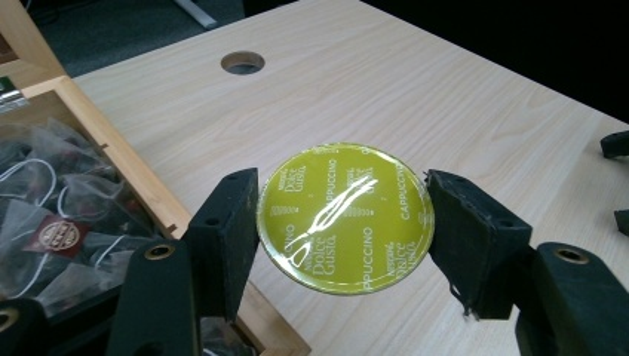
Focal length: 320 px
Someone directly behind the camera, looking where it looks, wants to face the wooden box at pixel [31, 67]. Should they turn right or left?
left
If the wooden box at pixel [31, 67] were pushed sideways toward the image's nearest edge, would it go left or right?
left
